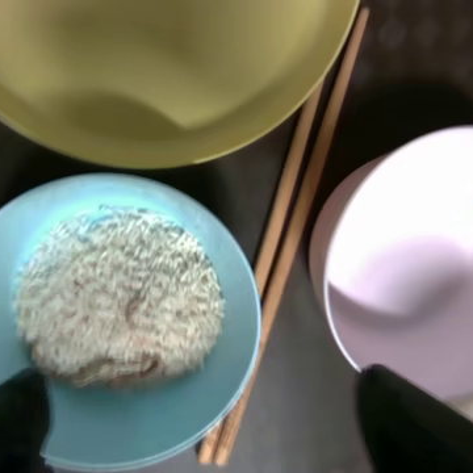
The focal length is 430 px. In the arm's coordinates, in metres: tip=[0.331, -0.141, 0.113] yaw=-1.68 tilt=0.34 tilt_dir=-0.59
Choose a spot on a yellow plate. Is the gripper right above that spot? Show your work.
Yellow plate: at (137, 83)
Going straight down, the gripper lands at: (161, 277)
Offset right in the image ≈ -0.010 m
Offset up in the image ≈ 0.087 m
Image right, in the arm's axes = (cos(yaw), sin(yaw)) = (cos(-1.68), sin(-1.68)) = (-0.109, -0.994)
Image up, in the arm's axes = (-sin(yaw), cos(yaw)) = (0.994, -0.109)
Move = offset right × image right + offset up × image up = -0.010 × (-0.109, -0.994) + 0.087 × (0.994, -0.109) = (0.088, 0.000) m
Target = tip + move = (0.331, -0.141) + (0.088, 0.000) = (0.419, -0.141) m
Distance to move = √(0.088² + 0.000²) = 0.088 m
Lined up (within 0.02 m)? 0.088 ≥ 0.02, so no
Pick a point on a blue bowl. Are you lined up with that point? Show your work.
Blue bowl: at (120, 428)
Going straight down, the gripper lands at: (161, 277)
Offset right in the image ≈ -0.020 m
Offset up in the image ≈ -0.066 m
Image right, in the arm's axes = (cos(yaw), sin(yaw)) = (cos(-1.68), sin(-1.68)) = (-0.109, -0.994)
Image up, in the arm's axes = (-sin(yaw), cos(yaw)) = (0.994, -0.109)
Move = offset right × image right + offset up × image up = -0.020 × (-0.109, -0.994) + (-0.066) × (0.994, -0.109) = (-0.063, 0.027) m
Target = tip + move = (0.331, -0.141) + (-0.063, 0.027) = (0.268, -0.114) m
Distance to move = √((-0.063)² + 0.027²) = 0.069 m
Lined up (within 0.02 m)? 0.069 ≥ 0.02, so no
